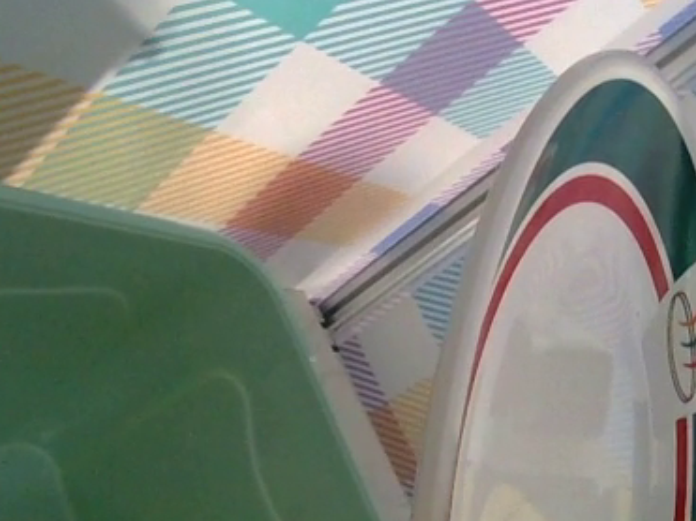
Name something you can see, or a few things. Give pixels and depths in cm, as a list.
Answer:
- plate (591, 362): 16.5 cm
- bin wall (45, 396): 41.9 cm

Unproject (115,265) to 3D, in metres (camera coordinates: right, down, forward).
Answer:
(-0.107, 0.003, 0.352)

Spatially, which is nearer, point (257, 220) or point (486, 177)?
point (257, 220)

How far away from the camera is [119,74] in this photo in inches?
16.87

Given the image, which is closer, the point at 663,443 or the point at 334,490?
the point at 663,443

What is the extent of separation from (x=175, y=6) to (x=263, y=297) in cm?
16.1

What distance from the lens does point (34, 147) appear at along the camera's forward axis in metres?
0.447

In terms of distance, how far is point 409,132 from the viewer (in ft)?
2.020

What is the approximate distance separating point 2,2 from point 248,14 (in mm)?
126

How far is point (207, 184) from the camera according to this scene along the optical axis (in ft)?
1.818

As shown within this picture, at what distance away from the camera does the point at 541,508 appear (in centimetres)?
14.9

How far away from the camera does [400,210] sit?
2.407ft

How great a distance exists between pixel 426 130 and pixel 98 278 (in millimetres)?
346

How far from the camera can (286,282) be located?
0.759 metres

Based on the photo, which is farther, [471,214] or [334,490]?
[471,214]

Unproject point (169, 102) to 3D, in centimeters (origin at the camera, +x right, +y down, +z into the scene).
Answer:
(-10.7, -9.6, 46.5)

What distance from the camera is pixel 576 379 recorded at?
0.523ft

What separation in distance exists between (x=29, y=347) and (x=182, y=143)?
0.183 metres
